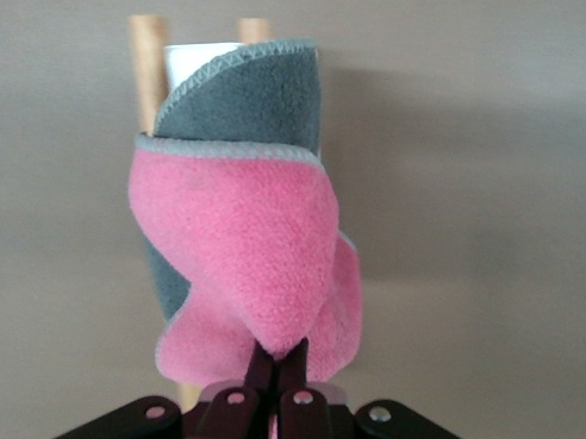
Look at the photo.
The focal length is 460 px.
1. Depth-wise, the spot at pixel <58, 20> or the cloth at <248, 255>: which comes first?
The cloth at <248, 255> is nearer.
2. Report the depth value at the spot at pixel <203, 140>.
Looks like 149 mm.
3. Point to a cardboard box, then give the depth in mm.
No cardboard box in view, so I can't say.
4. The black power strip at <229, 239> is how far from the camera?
I'd need a view that shows the black power strip, and this one doesn't.
